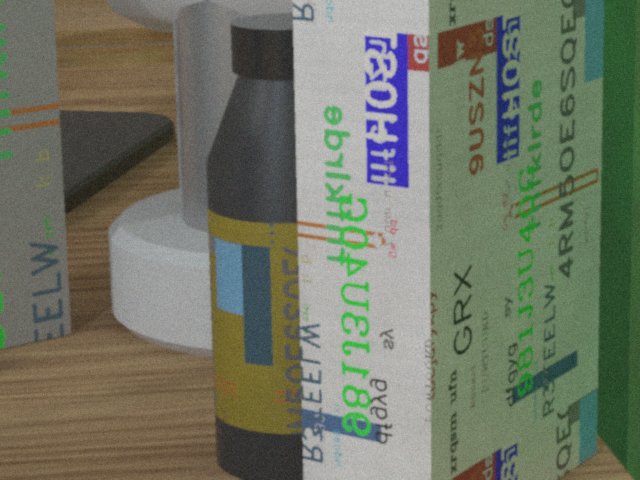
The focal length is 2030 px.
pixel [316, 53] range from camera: 0.485 meters.
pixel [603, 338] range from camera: 1.984 meters.
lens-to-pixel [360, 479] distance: 0.506 meters.
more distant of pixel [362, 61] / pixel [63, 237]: Pixel [63, 237].
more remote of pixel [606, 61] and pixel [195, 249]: Pixel [606, 61].
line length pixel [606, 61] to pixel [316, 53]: 1.461 meters.
